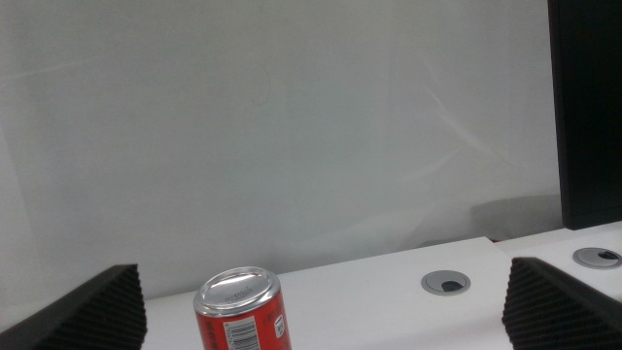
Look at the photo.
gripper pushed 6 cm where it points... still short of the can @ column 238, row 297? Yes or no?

yes

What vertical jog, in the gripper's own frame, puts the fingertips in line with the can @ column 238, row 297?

down: 9.4 cm

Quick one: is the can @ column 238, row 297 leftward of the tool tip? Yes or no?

yes

